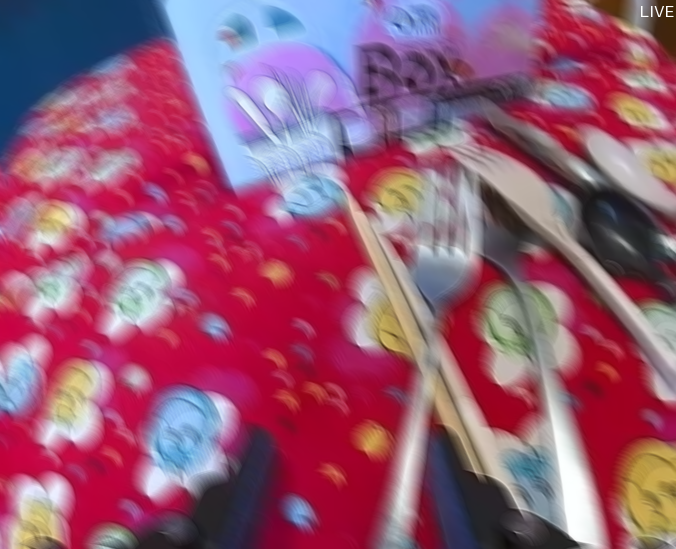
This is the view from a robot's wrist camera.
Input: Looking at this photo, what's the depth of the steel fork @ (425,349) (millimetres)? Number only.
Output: 141
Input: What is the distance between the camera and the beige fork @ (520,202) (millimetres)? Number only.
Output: 161
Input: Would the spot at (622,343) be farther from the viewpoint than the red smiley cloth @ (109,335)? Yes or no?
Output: No.
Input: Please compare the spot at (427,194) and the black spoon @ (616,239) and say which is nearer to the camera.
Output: black spoon @ (616,239)
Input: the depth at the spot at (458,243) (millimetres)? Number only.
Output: 165
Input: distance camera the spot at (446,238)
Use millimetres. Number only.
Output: 168
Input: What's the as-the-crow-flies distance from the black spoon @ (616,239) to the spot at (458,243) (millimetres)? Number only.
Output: 61
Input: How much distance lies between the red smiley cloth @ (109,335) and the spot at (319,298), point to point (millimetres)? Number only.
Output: 91
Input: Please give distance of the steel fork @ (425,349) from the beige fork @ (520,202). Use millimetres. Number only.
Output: 69
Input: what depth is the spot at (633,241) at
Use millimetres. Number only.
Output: 143
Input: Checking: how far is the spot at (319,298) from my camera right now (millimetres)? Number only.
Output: 163
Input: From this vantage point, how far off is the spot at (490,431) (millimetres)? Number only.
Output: 122
